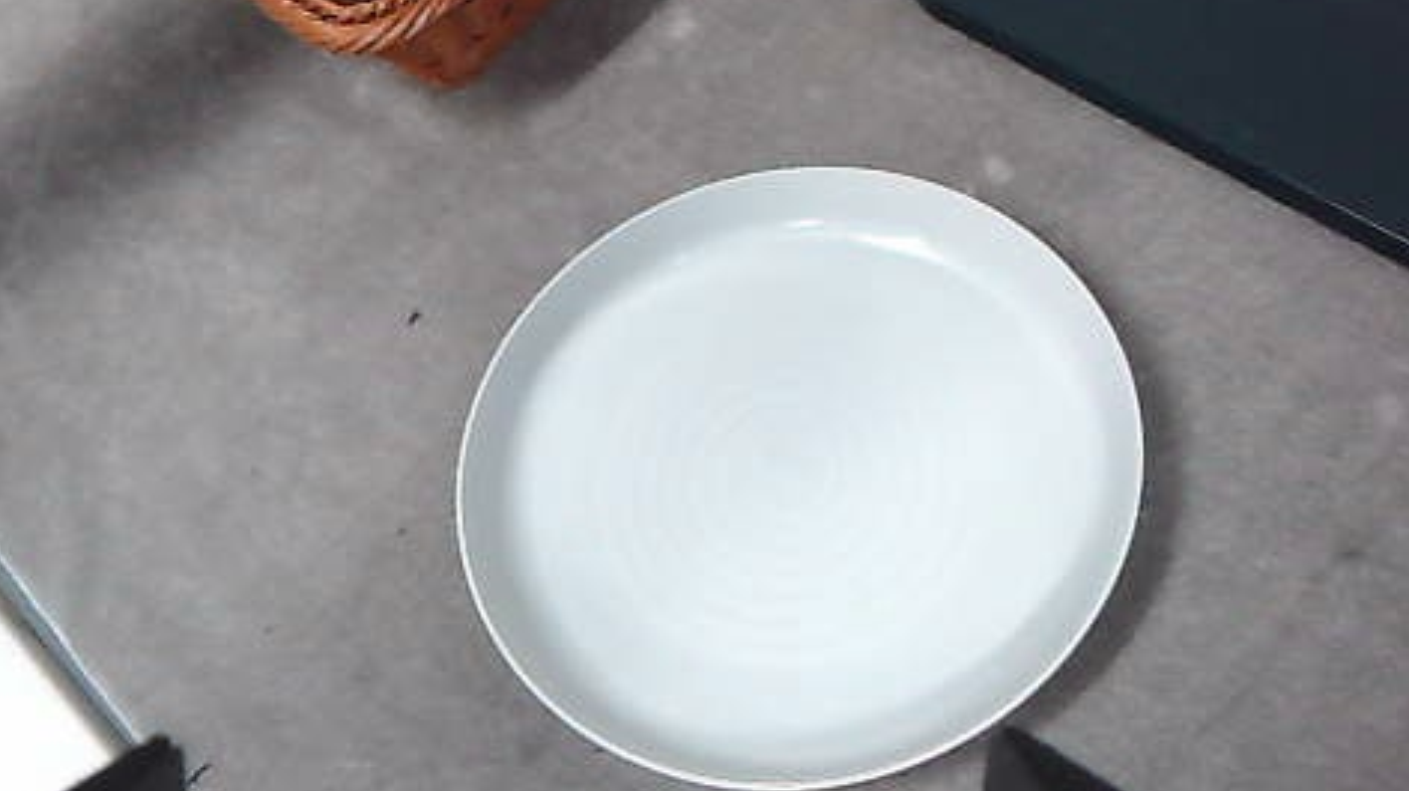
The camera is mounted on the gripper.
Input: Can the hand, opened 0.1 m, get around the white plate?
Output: no
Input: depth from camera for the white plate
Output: 0.378 m
